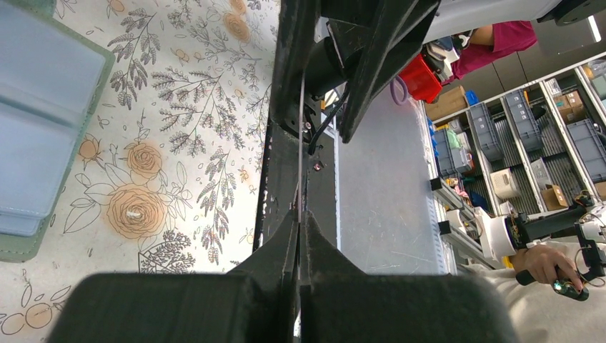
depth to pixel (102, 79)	221 mm
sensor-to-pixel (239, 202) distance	292 mm
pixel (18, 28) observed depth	189 mm
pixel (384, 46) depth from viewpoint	112 mm
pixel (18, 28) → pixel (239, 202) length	194 mm
